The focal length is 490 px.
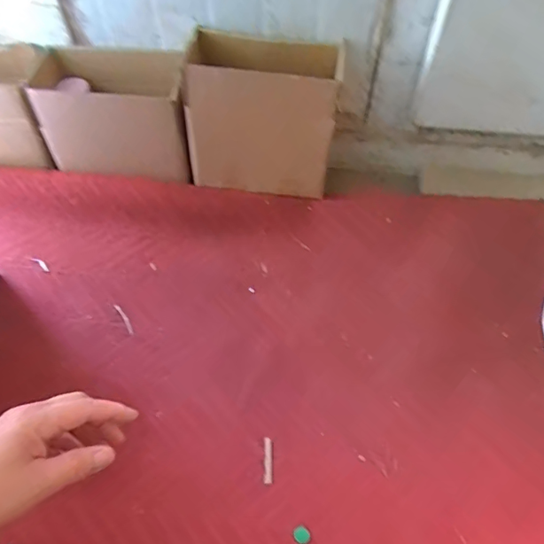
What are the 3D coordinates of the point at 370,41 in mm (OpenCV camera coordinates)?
(180, -420, 894)

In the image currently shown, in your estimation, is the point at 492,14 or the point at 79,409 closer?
the point at 79,409

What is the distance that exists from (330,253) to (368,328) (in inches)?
6.48

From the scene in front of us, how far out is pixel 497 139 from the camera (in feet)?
3.308

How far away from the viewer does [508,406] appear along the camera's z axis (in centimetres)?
78.1

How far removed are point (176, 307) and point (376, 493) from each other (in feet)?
1.503

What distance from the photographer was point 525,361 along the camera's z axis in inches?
32.55

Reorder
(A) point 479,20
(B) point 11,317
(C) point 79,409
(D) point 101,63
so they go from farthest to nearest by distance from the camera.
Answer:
(D) point 101,63, (B) point 11,317, (A) point 479,20, (C) point 79,409

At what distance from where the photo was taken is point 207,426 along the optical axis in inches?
30.73

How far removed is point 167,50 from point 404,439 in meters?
0.825

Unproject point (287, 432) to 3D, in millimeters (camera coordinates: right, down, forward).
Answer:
(25, 257, 786)

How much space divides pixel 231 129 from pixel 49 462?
70.7cm

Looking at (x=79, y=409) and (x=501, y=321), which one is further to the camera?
(x=501, y=321)

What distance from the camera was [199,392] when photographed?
2.654 ft

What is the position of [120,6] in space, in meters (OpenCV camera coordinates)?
(-0.281, -0.493, 0.914)

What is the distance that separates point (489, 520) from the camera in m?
0.694

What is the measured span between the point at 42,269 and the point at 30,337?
0.476ft

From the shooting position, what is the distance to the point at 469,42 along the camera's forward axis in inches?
31.33

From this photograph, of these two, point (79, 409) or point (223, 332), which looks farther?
point (223, 332)

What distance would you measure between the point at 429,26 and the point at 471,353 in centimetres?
56.9

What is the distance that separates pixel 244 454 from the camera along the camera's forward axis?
0.761 metres

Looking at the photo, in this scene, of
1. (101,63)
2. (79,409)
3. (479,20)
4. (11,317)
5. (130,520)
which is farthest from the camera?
(101,63)

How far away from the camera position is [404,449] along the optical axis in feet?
2.483
